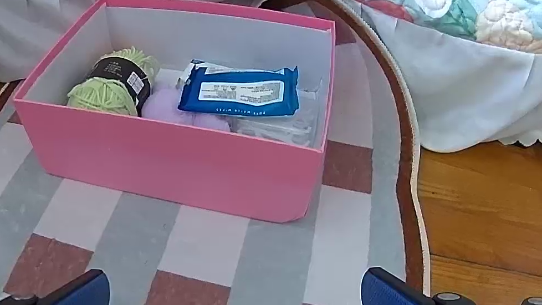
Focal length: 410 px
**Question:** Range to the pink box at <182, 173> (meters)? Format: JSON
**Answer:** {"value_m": 0.363}

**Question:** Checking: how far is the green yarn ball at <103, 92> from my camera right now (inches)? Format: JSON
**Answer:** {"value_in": 15.6}

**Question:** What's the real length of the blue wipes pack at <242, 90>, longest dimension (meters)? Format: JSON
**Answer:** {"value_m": 0.125}

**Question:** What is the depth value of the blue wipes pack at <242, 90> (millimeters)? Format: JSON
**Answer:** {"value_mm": 433}

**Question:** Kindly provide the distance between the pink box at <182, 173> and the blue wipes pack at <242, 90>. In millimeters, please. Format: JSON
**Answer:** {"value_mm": 126}

